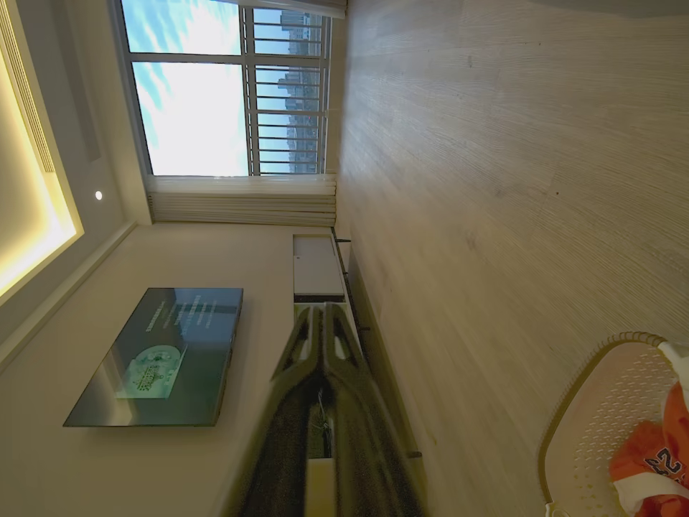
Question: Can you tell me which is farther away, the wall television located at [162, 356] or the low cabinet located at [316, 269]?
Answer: low cabinet

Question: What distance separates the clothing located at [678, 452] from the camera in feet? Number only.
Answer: 1.3

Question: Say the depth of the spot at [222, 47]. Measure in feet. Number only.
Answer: 12.2

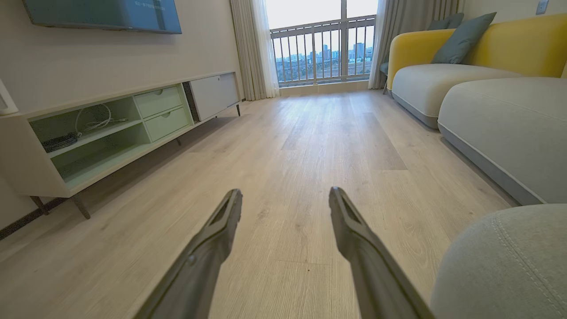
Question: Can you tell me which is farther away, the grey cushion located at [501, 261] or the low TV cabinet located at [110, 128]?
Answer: low TV cabinet

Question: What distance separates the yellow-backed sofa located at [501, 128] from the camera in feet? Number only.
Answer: 2.7

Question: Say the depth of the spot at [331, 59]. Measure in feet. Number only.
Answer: 11.9

